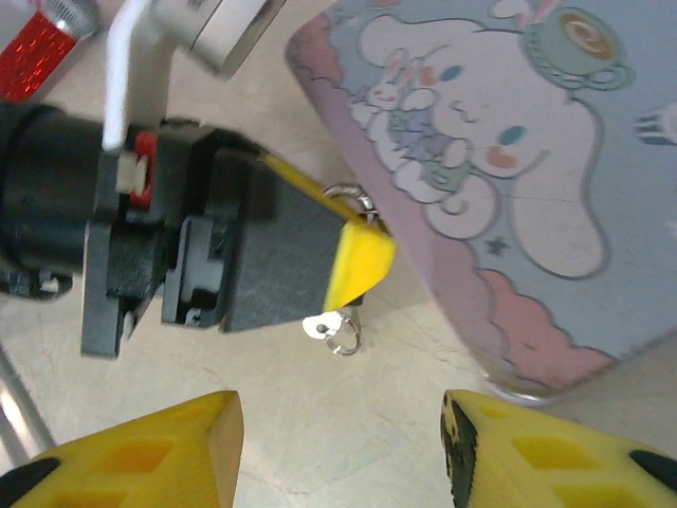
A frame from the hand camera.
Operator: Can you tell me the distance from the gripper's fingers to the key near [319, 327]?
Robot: 103 mm.
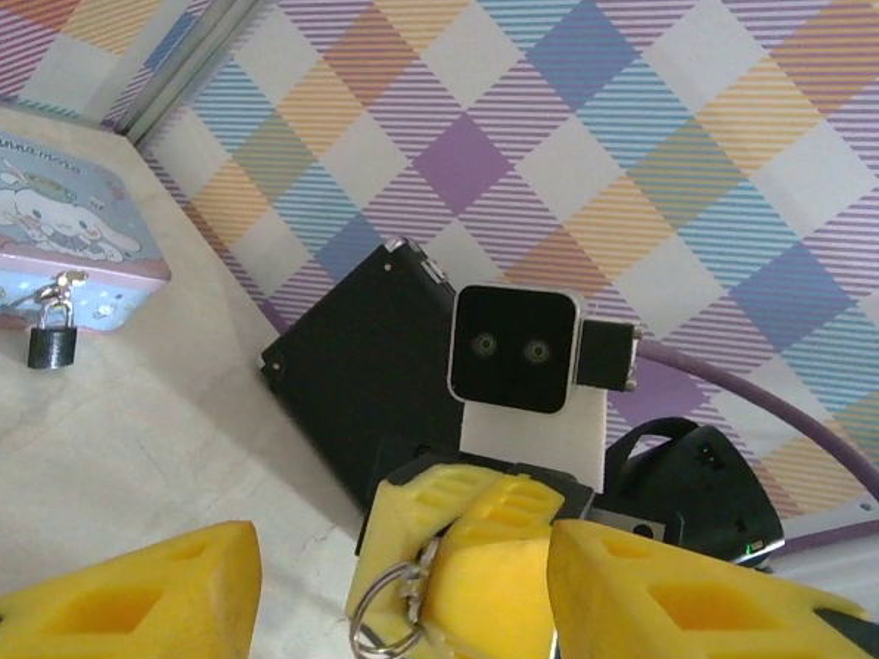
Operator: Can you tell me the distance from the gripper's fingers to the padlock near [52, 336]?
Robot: 395 mm.
